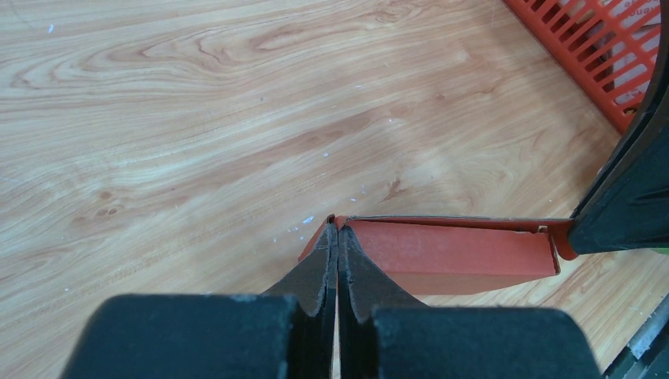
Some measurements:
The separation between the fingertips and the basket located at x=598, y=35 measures thirty-seven centimetres.
